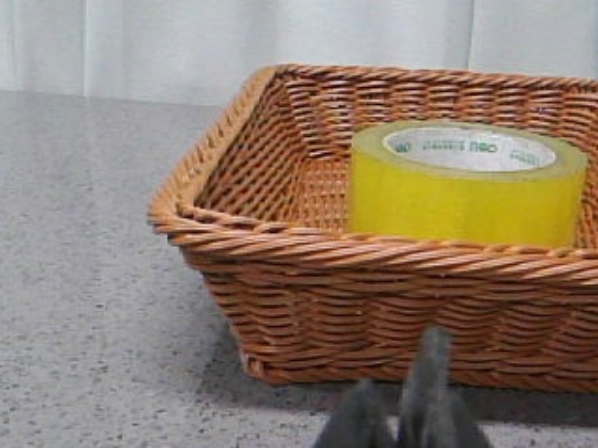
The camera depth at the point at (19, 55) is 80.5 centimetres.
From the look of it, the point at (487, 78) is 60.0 centimetres from the camera.
In camera coordinates, the point at (110, 17) has a depth of 78.4 centimetres.
Seen from the camera, the point at (418, 19) lies at a depth of 75.5 centimetres.
